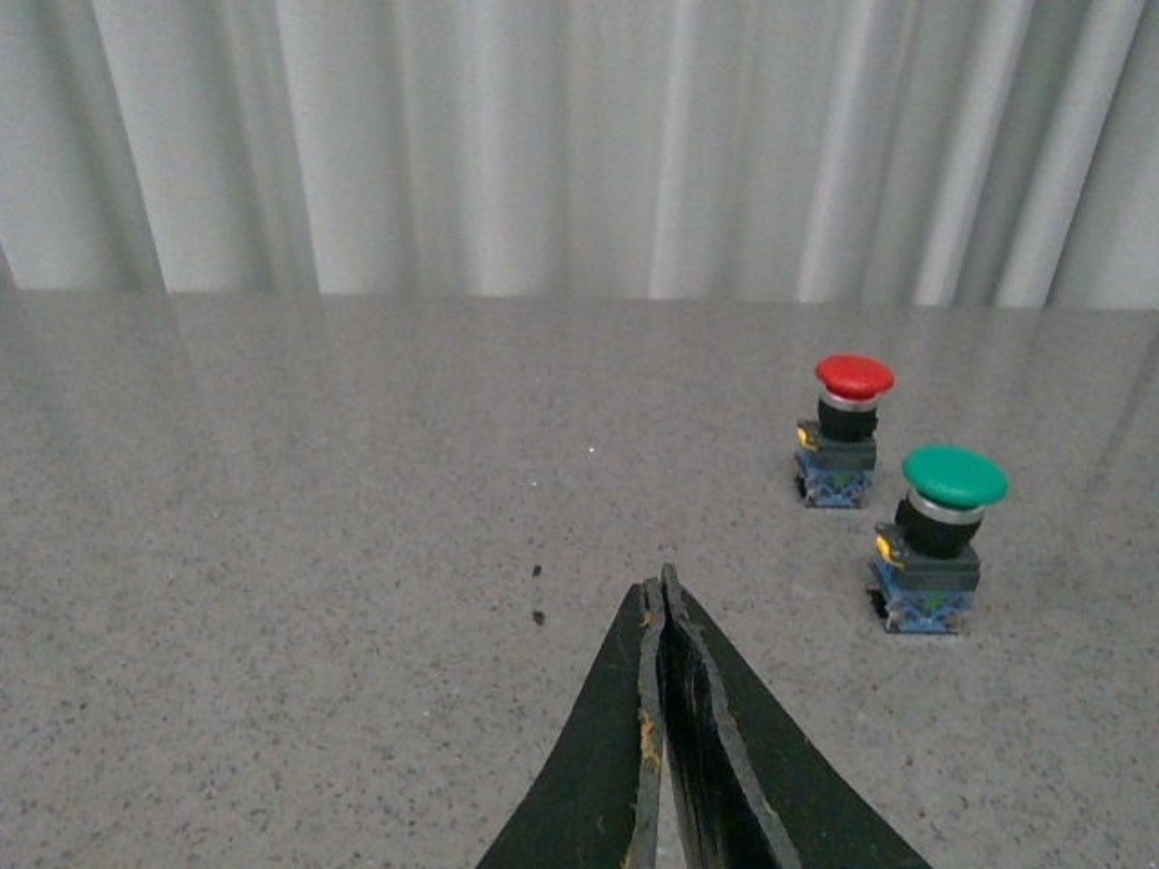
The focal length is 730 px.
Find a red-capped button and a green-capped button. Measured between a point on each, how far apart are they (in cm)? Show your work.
Red-capped button: at (859, 379), depth ≈ 35.1 cm
Green-capped button: at (948, 475), depth ≈ 27.7 cm
Offset across the image ≈ 4.4 cm
Depth offset = 35.1 - 27.7 = 7.4 cm
Total distance = √(offset across the image² + depth offset²) = √(4.4² + 7.4²) = 8.6 cm
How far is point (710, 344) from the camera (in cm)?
58.5
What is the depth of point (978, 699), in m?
0.276
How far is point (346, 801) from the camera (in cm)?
23.8
